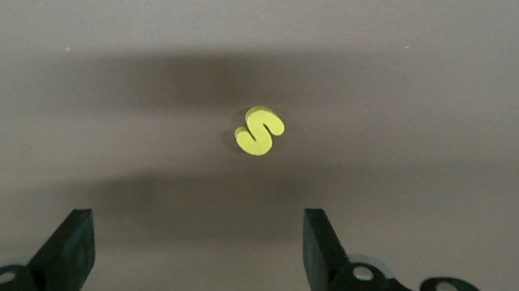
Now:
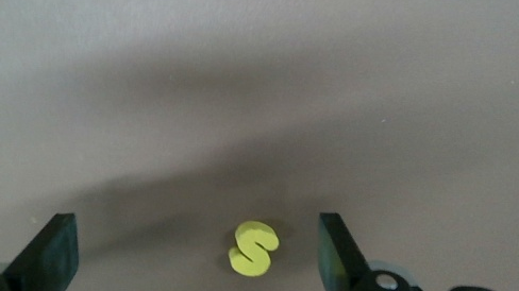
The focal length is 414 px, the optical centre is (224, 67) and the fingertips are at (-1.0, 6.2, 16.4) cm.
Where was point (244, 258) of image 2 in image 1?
[249, 136]
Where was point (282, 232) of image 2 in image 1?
[288, 122]
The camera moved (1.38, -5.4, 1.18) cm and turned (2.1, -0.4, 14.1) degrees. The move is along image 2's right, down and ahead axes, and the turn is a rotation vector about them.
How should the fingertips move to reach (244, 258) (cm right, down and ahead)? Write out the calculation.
Match in image 1: (249, 136)
Lens distortion: small
Without the rotation = (249, 136) rotated by (-2.1, 0.4, -14.1) degrees = (270, 143)
Parallax in y = 143 - 258 = -115 px
Pixels from centre = 143 - 67 = 76 px
Depth = (focal length × move down - pixels from centre × move ahead) / parallax = (414 × (-5.4) - 76 × 1.18) / (-115) = (-2235.6 - 89.68) / (-115) = -2325.28 / (-115) = 20.2 cm
Right of the camera = (x - centre x) × depth / focal length = (244 - 224) × 20.2 / 414 = 1.0 cm
Down from the camera = (y - centre y) × depth / focal length = (258 - 67) × 20.2 / 414 = 9.3 cm
From the fingertips = (right, down, depth) - fingertips = (1.0, 9.3, 20.2) - (-1.0, 6.2, 16.4) = (2.0, 3.1, 3.8) cm
Between the fingers? no
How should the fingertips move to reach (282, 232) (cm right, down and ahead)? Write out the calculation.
Match in image 1: (288, 122)
Lens distortion: small
Without the rotation = (288, 122) rotated by (-2.1, 0.4, -14.1) degrees = (305, 120)
Parallax in y = 120 - 232 = -112 px
Pixels from centre = 120 - 67 = 53 px
Depth = (focal length × move down - pixels from centre × move ahead) / parallax = (414 × (-5.4) - 53 × 1.18) / (-112) = (-2235.6 - 62.54) / (-112) = -2298.14 / (-112) = 20.5 cm
Right of the camera = (x - centre x) × depth / focal length = (282 - 224) × 20.5 / 414 = 2.9 cm
Down from the camera = (y - centre y) × depth / focal length = (232 - 67) × 20.5 / 414 = 8.2 cm
From the fingertips = (right, down, depth) - fingertips = (2.9, 8.2, 20.5) - (-1.0, 6.2, 16.4) = (3.9, 2.0, 4.1) cm
Between the fingers? no
